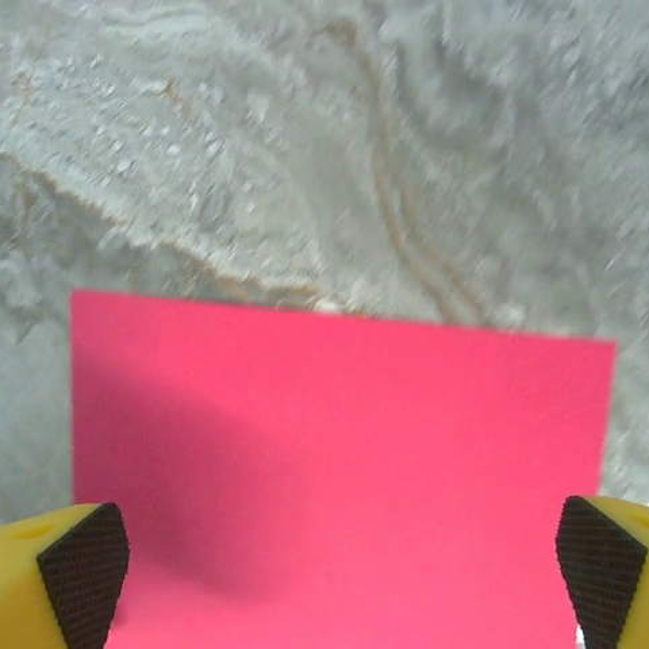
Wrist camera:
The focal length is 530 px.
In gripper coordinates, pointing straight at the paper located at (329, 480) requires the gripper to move down.
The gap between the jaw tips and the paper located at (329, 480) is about 0.08 m.
